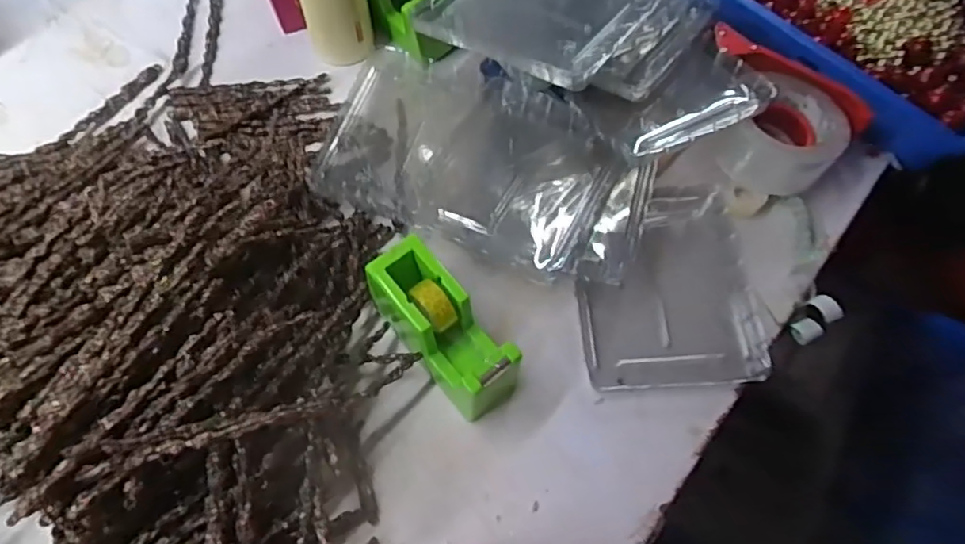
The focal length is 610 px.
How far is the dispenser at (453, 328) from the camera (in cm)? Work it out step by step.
Opposite edges: (384, 252), (505, 400)
Actual span ≈ 14.8 cm
Span in the image = √((505 − 384)² + (400 − 252)²) = 191 px
Depth = focal length × actual span / span in the image = 610 × 14.8 / 191 = 47.3 cm
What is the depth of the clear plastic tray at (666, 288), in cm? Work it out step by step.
Opposite edges: (677, 186), (677, 386)
Actual span ≈ 17.2 cm
Span in the image = 386 − 186 = 200 px
Depth = focal length × actual span / span in the image = 610 × 17.2 / 200 = 52.5 cm
